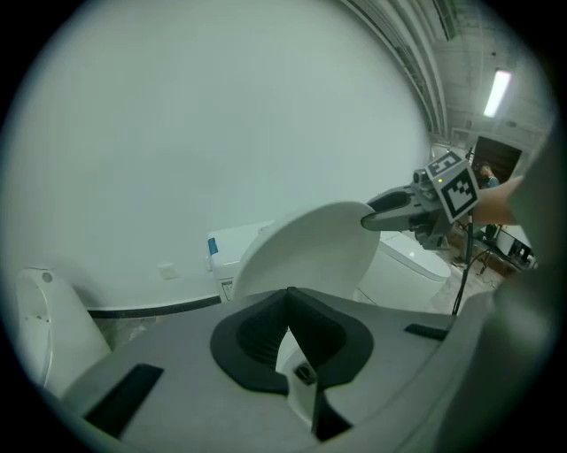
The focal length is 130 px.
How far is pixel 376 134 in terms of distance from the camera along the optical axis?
891 mm

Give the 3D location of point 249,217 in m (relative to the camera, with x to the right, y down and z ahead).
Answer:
(-0.176, -0.043, 0.662)

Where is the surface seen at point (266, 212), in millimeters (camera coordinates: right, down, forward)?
(-96, -69, 699)

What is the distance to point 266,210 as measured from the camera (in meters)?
0.694

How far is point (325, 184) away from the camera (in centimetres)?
82.6

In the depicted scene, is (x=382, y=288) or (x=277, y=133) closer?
(x=277, y=133)

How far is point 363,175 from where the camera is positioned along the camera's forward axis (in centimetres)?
99.2

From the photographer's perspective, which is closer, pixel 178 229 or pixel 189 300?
pixel 178 229

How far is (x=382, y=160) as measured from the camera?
1064mm

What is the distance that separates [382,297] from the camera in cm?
79.4

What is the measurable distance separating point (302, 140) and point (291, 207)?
1.230 feet

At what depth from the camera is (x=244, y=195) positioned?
1.993 feet

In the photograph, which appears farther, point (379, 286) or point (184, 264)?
point (379, 286)

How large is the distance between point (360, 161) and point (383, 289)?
0.988 meters

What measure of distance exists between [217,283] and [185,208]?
0.416 metres

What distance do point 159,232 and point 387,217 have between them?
752 mm

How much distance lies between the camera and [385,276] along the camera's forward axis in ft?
2.495

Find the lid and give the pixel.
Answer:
(306, 252)
